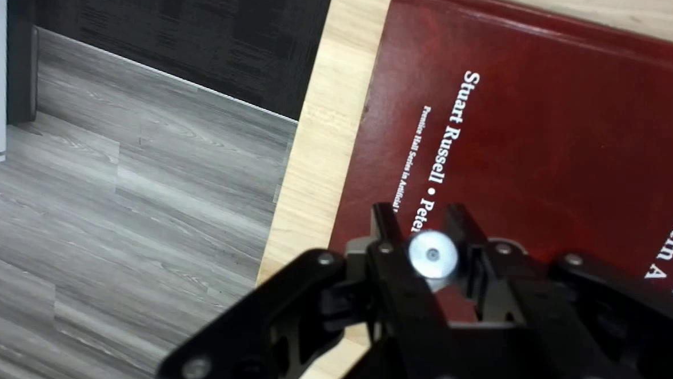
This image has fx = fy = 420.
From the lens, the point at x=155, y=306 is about 158 cm away.
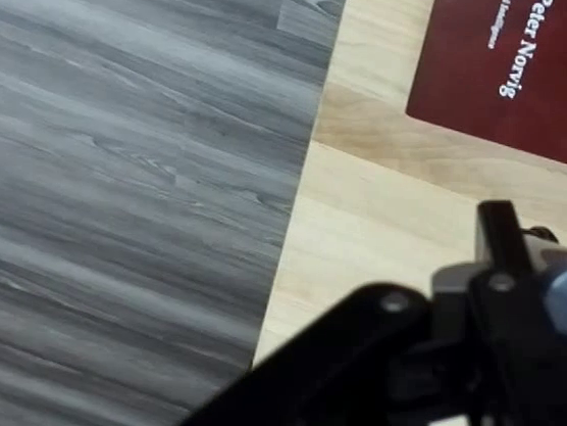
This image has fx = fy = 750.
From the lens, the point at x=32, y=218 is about 189 cm away.
